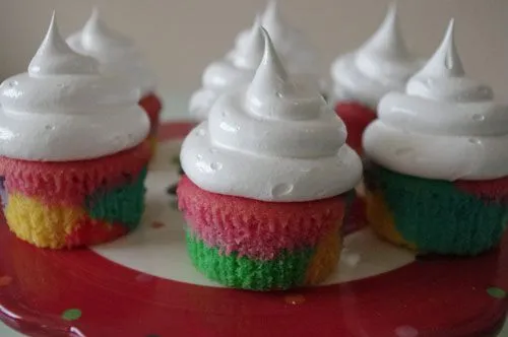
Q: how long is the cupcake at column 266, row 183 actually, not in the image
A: I make the cupcake at column 266, row 183 about 9.8 cm.
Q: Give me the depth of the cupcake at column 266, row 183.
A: Roughly 37.6 cm.
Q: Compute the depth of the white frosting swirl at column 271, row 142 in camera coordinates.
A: The camera is 38.0 cm from the white frosting swirl at column 271, row 142.
